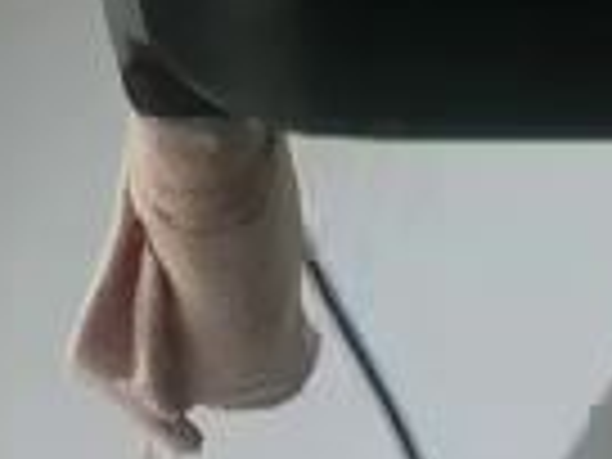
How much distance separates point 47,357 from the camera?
127.7cm

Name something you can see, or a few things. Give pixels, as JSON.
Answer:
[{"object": "thin black wire", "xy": [398, 429]}]

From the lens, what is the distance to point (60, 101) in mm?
1473

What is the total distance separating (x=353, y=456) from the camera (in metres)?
1.14

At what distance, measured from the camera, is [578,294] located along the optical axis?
3.452 ft

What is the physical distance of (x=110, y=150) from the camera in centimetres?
141.2
